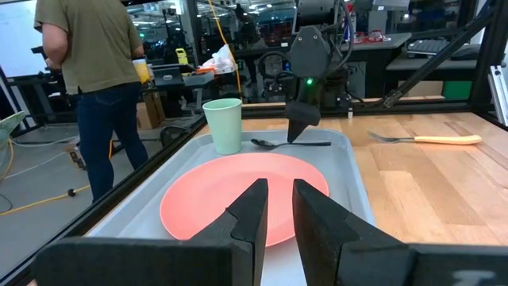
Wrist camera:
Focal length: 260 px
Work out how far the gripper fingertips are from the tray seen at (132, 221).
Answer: 13.3 inches
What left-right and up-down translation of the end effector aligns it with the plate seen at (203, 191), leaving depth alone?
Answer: Left by 3.9 inches / down by 6.4 inches
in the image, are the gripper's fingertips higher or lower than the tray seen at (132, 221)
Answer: Higher
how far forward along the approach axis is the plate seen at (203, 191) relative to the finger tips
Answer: 10.9 inches
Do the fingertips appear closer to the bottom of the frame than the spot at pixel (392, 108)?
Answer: Yes
